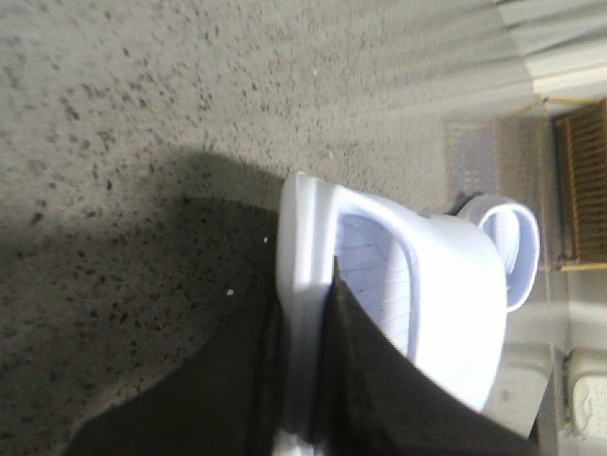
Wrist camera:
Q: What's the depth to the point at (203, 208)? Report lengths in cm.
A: 15.6 centimetres
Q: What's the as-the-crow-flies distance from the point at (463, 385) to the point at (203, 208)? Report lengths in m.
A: 0.132 metres
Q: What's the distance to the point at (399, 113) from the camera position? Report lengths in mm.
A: 325 millimetres
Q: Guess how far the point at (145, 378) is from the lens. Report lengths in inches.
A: 5.2 inches
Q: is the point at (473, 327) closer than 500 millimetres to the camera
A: yes
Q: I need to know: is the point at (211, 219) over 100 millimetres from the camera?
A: yes
